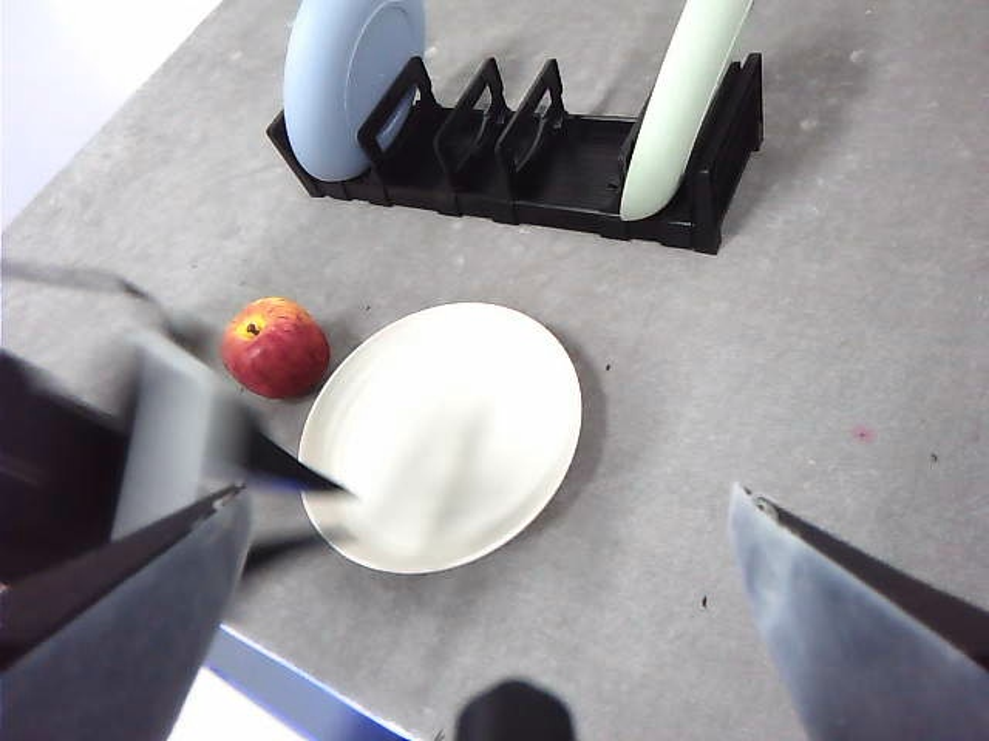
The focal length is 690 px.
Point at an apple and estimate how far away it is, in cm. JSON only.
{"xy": [275, 348], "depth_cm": 50.1}
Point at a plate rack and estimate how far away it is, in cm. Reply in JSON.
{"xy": [526, 155], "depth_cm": 57.8}
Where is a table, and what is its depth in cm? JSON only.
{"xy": [804, 355], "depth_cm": 43.5}
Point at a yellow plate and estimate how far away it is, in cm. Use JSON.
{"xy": [450, 434], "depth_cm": 48.4}
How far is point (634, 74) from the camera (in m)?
0.63
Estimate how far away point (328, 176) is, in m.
0.60
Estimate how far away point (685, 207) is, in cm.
49.0
